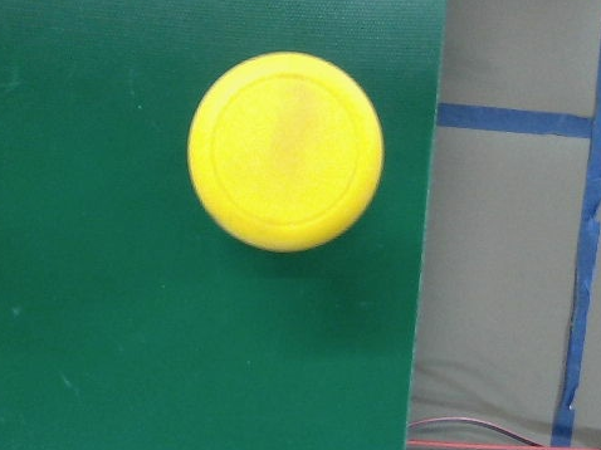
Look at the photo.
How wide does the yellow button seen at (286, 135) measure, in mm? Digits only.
48
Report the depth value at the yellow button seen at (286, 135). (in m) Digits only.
0.14
